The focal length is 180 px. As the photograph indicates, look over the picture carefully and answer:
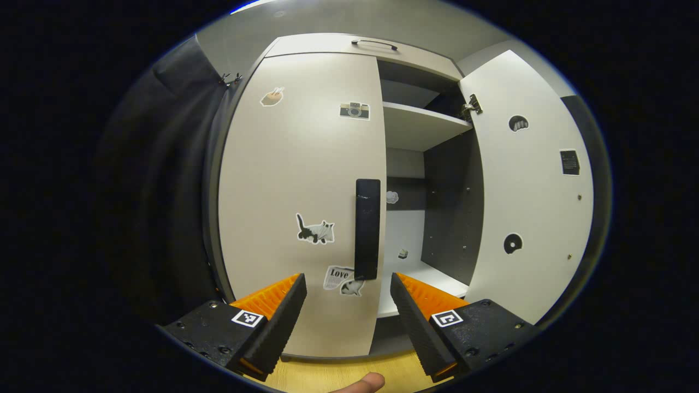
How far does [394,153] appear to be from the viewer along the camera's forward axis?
1.757ft

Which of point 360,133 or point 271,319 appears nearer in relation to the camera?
point 271,319

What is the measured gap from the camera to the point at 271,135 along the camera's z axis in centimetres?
22.0

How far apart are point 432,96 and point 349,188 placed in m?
0.446

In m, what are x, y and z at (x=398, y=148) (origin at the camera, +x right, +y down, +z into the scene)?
(0.162, -0.189, 0.537)

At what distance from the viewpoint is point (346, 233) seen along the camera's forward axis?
233 millimetres

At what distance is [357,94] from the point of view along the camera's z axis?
24.3 centimetres

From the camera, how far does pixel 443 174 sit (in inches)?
17.43

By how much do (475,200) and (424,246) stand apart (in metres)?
0.300

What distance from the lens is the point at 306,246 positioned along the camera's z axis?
8.89 inches

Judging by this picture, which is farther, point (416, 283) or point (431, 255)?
point (431, 255)

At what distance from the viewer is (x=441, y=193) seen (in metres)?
0.461

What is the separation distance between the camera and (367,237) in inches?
7.96

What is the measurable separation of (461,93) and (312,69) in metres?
0.353

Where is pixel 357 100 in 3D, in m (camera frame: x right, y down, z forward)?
(0.013, -0.183, 0.242)

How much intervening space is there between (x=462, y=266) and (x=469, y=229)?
11.3cm

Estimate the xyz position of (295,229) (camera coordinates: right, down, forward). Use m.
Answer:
(-0.073, 0.046, 0.223)

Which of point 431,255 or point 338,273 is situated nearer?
point 338,273

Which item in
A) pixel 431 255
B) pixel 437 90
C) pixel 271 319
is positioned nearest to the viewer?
pixel 271 319

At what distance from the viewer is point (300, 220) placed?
224mm

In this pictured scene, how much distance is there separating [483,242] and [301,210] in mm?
367

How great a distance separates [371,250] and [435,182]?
0.394 metres

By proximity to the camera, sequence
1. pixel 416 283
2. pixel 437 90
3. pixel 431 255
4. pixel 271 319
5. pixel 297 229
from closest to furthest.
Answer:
pixel 271 319 < pixel 416 283 < pixel 297 229 < pixel 437 90 < pixel 431 255
